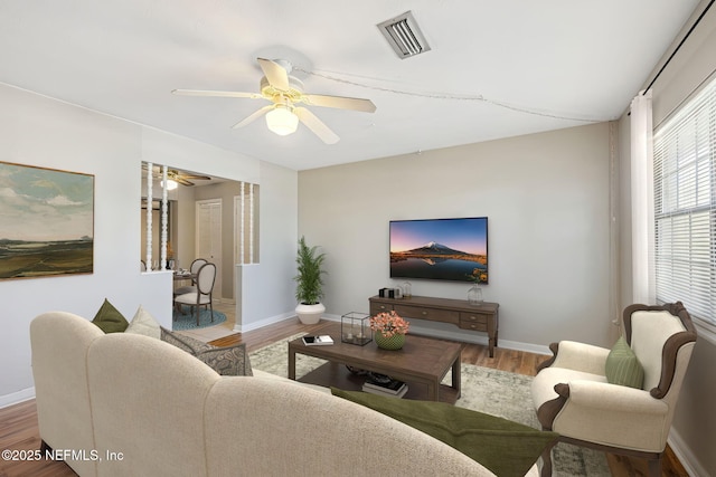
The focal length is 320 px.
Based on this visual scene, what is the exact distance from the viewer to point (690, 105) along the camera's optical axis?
6.34 ft

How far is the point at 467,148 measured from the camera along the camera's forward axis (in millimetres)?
4156

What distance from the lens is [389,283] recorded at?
4.74m

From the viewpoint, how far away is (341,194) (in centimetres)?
521

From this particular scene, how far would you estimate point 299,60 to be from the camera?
221cm

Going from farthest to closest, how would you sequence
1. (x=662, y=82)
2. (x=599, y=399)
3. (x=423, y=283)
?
(x=423, y=283) → (x=662, y=82) → (x=599, y=399)

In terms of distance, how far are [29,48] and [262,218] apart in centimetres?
312

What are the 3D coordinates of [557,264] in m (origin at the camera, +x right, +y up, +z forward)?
(2.29, -0.30, 3.63)

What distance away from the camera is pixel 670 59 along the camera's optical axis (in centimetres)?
207

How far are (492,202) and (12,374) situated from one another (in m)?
4.98

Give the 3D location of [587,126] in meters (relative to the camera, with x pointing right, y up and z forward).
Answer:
(2.52, 1.23, 3.47)

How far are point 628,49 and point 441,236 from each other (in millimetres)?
2583

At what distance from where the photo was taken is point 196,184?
696 cm

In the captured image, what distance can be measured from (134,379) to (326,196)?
4405 millimetres

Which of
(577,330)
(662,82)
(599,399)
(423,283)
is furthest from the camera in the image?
(423,283)

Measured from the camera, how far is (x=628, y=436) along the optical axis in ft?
5.27

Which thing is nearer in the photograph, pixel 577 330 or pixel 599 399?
pixel 599 399

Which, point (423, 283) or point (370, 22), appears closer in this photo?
point (370, 22)

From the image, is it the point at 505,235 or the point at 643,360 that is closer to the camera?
the point at 643,360

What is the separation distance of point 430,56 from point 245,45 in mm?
1229

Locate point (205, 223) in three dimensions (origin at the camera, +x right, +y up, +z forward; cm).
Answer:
(-341, 33, 708)

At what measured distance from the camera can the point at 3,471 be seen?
1.78 m

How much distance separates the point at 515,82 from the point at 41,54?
3406mm
